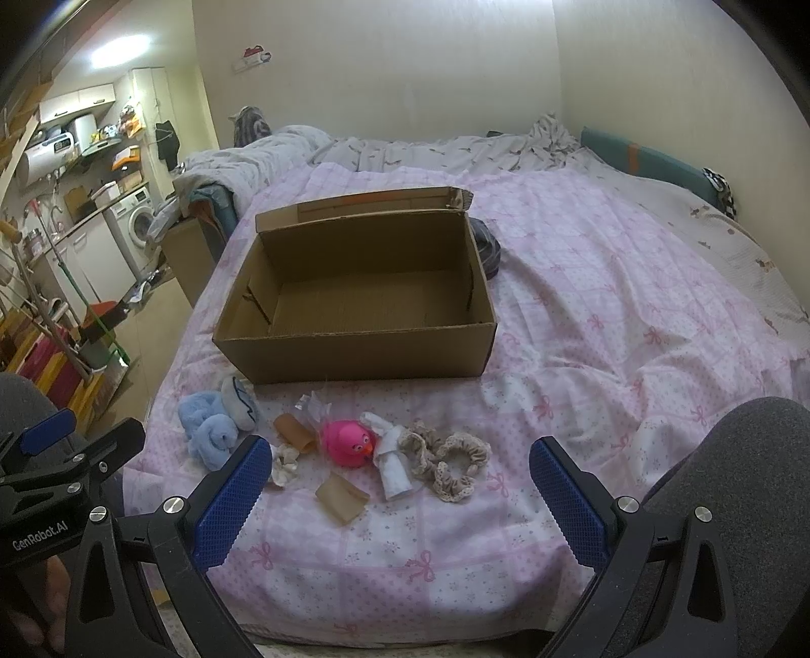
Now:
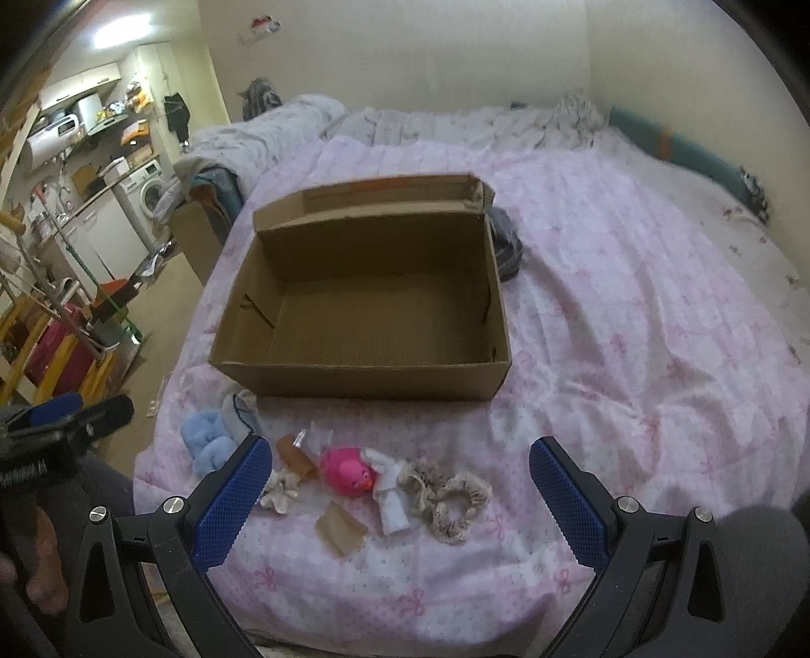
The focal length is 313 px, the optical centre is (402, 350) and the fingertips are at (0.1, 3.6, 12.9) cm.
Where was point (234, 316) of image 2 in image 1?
[235, 307]
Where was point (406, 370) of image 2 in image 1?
[402, 333]
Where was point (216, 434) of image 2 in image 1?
[214, 412]
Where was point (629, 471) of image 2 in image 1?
[622, 424]
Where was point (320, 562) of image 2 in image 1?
[320, 532]
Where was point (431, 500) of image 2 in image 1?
[432, 461]
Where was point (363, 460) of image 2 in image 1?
[362, 423]
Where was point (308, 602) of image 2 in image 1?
[307, 577]
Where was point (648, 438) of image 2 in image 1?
[635, 395]
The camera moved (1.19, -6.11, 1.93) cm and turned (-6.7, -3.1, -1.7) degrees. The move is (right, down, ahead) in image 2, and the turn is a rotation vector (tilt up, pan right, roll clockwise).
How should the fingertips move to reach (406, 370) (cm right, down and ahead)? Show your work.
In image 1: (402, 333)
Lens distortion: small
Corrected for the turn = (402, 333) rotated by (6.7, 3.1, 1.7) degrees = (420, 296)
Parallax in y = 296 - 370 = -74 px
Pixels from centre = 296 - 350 = -54 px
Depth = (focal length * move down - pixels from centre * move ahead) / parallax = (313 * (-6.11) - (-54) * 1.93) / (-74) = (-1912.43 - (-104.22)) / (-74) = -1808.21 / (-74) = 24.4 cm
Right of the camera = (x - centre x) * depth / focal length = (406 - 402) * 24.4 / 313 = 0.3 cm
Down from the camera = (y - centre y) * depth / focal length = (370 - 350) * 24.4 / 313 = 1.6 cm
From the fingertips = (right, down, depth) - fingertips = (0.3, 1.6, 24.4) - (0.1, 3.6, 12.9) = (0.2, -2.0, 11.5) cm
If I closed now, would that point be between the fingertips? no
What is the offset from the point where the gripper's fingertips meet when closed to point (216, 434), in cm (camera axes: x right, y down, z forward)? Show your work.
In image 1: (214, 412)
Lens distortion: too large to triangulate
Estimated depth: about 27.6 cm
Right of the camera: about -19.4 cm
Down from the camera: about 8.8 cm
From the fingertips = (right, down, depth) - fingertips = (-19.4, 8.8, 27.6) - (0.1, 3.6, 12.9) = (-19.5, 5.2, 14.7) cm
If I closed now, would that point be between the fingertips? no
